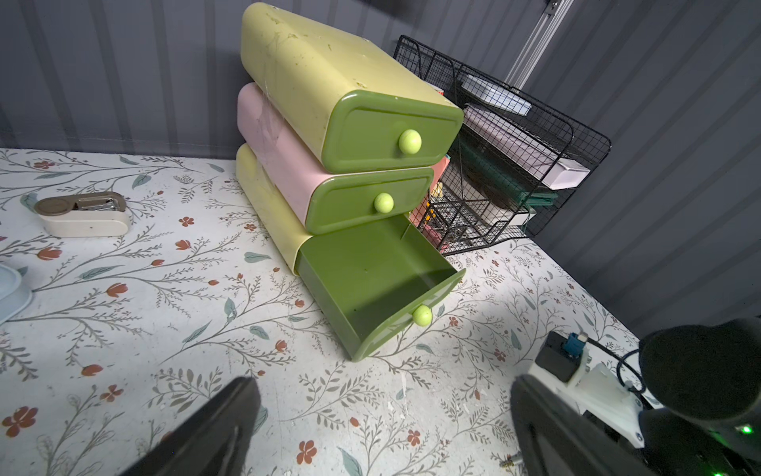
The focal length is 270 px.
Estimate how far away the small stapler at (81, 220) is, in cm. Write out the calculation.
Actual size ≈ 4.4 cm
Opposite edges: (80, 194), (83, 237)
Apparent size = √((83 − 80)² + (237 − 194)²) = 43 px
Depth = focal length × actual size ÷ apparent size = 270 × 4.4 ÷ 43 = 27.6 cm
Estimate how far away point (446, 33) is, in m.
0.558
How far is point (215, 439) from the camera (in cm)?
7.3
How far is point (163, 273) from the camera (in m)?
0.287
